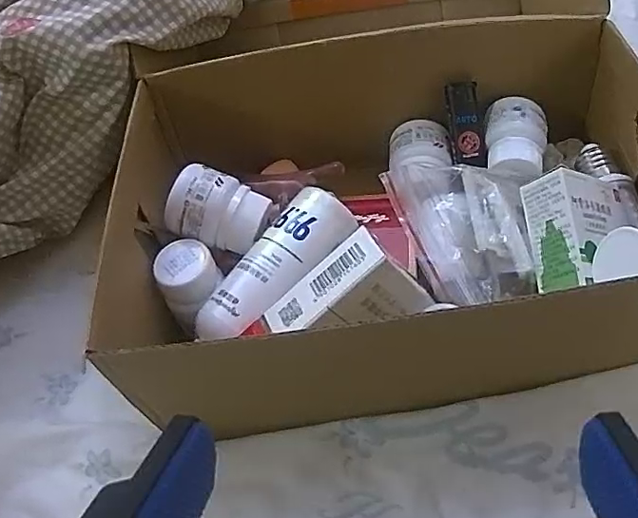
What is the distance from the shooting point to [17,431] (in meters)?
0.307

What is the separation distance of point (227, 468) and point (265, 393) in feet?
0.190

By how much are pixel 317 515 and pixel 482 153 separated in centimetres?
22.4

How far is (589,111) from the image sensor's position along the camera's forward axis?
350 millimetres

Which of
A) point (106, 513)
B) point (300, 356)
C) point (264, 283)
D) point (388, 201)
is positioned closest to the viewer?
point (106, 513)

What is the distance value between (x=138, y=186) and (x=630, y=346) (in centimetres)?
26.4

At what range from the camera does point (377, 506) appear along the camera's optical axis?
0.838 feet

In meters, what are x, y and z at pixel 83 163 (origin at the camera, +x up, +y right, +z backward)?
(0.060, -0.152, -0.349)

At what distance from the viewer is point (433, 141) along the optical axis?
0.341m

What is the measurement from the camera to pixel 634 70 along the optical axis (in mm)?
281

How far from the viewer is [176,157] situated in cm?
36.4

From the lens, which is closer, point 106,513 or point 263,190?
point 106,513

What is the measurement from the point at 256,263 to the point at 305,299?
4.5cm

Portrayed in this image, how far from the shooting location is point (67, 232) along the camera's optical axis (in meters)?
0.385

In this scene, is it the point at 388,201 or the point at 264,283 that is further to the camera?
the point at 388,201

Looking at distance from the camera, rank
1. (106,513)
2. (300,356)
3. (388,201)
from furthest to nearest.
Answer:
(388,201)
(300,356)
(106,513)

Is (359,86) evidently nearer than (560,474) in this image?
No

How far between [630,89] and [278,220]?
0.212m

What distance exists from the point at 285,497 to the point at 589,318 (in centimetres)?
16.3

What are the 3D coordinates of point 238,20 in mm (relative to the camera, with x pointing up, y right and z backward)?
(207, -75, -480)

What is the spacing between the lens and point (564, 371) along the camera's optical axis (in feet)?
0.873

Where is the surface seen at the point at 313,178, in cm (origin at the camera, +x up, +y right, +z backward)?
(5.1, -0.4, -37.2)

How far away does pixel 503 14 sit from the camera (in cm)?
46.2
